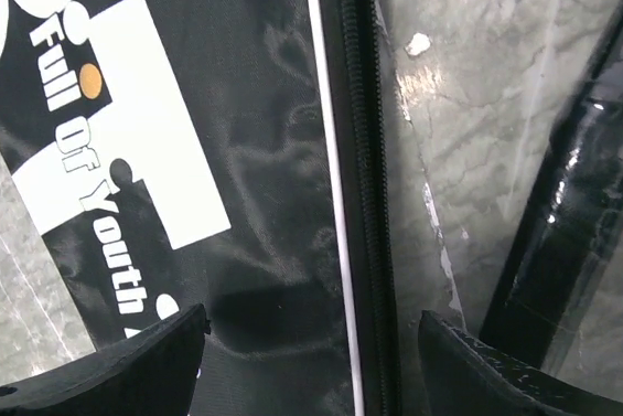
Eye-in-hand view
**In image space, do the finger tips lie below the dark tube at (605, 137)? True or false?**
True.

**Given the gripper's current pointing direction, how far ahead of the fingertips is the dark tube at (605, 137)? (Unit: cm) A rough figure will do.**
The dark tube at (605, 137): 1 cm.

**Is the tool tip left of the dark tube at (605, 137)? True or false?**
true

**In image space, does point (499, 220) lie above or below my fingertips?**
Point (499, 220) appears above the fingertips in the image.

